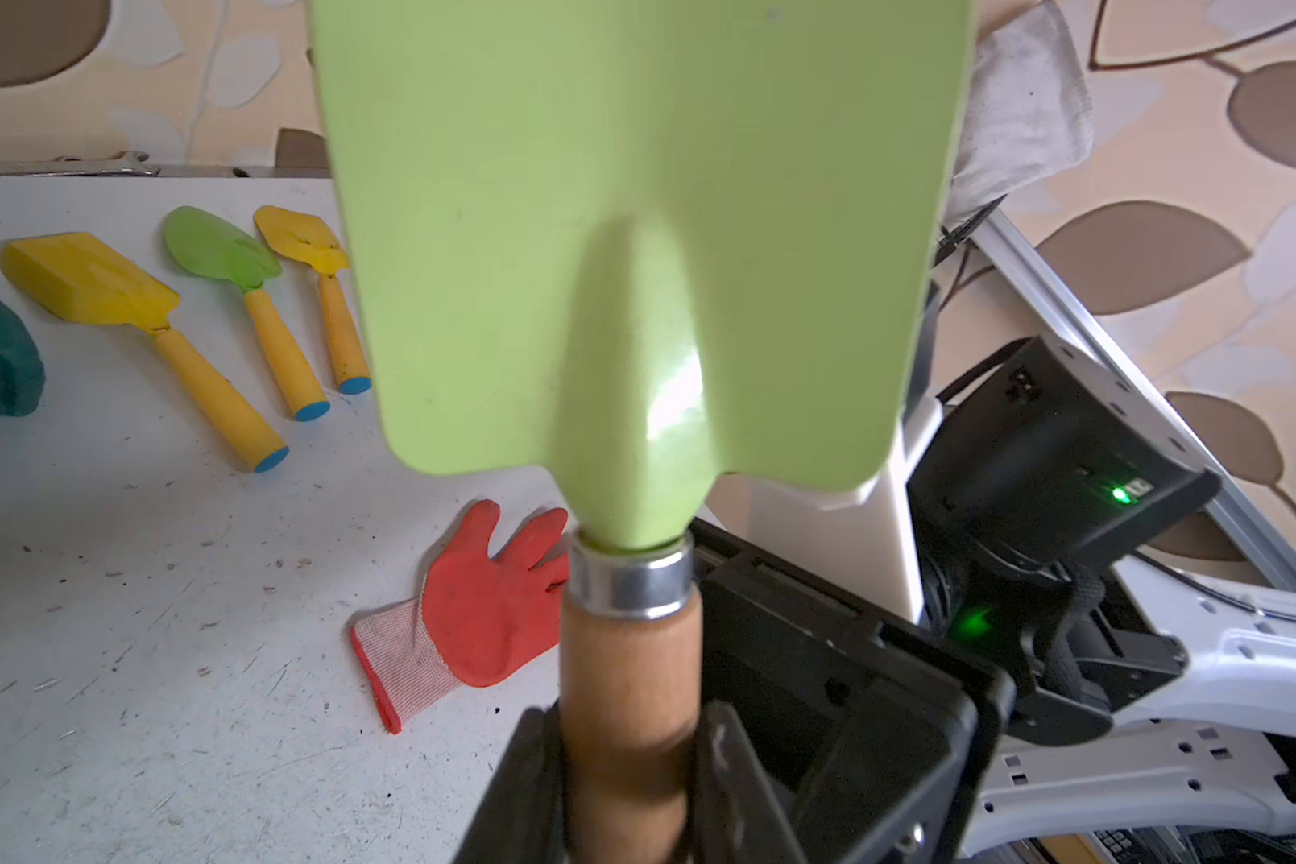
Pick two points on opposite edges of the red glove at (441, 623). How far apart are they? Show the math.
Actual size ≈ 16.8 cm
Endpoints: (367, 674), (548, 551)
Size in the image = √((548 - 367)² + (674 - 551)²) = 219 px
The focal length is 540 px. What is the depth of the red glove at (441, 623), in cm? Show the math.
Distance = focal length · actual size / size in the image = 540 · 16.8 / 219 = 41.4 cm
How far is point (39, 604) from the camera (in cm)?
27.1
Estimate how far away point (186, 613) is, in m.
0.306
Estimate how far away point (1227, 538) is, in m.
0.515
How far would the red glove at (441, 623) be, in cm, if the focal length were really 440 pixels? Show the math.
Distance = focal length · actual size / size in the image = 440 · 16.8 / 219 = 33.8 cm
